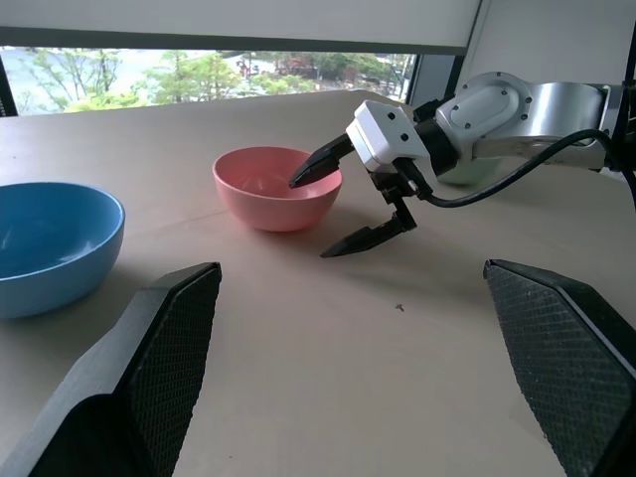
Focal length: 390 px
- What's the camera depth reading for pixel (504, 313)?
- ~9.5 centimeters
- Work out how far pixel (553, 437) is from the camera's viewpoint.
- ~7.6 centimeters
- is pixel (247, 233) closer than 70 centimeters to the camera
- yes
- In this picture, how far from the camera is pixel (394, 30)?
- ~109.9 centimeters
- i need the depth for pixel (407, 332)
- ~29.8 centimeters
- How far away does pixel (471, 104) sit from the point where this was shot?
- ~31.4 centimeters
